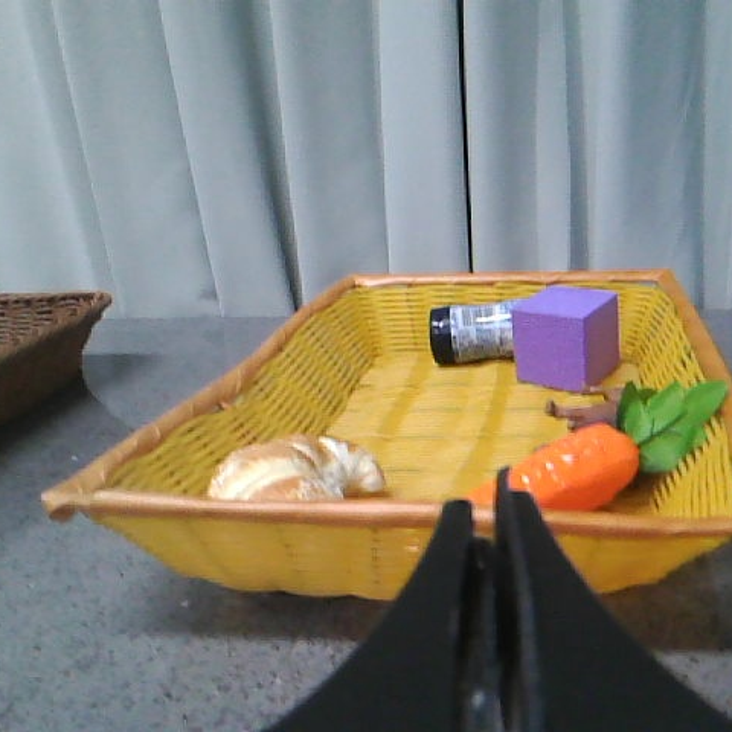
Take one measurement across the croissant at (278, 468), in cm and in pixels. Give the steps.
True size ≈ 8.4 cm
Endpoints: (218, 468), (380, 468)
Size in pixels = 380 − 218 = 162 px
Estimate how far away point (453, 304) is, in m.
0.63
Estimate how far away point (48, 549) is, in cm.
40.3
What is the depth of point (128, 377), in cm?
64.8
